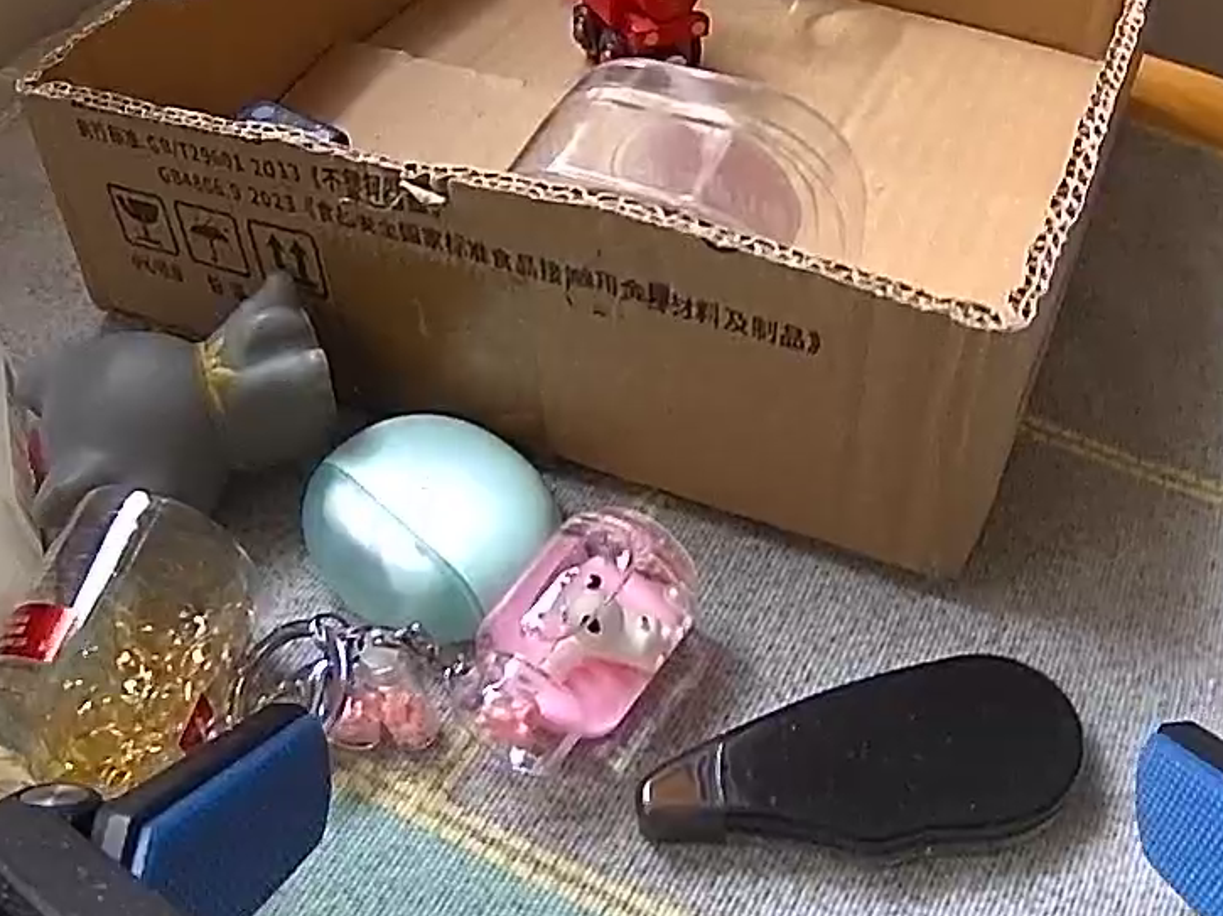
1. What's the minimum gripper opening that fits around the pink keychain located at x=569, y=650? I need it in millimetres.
33 millimetres
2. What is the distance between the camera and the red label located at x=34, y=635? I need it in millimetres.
203 millimetres
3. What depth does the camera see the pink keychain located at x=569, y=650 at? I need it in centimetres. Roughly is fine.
23 centimetres
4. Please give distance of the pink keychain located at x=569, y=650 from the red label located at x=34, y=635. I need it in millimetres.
101 millimetres
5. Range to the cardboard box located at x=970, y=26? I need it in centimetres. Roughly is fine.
43 centimetres
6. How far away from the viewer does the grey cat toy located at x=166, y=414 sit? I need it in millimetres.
254 millimetres
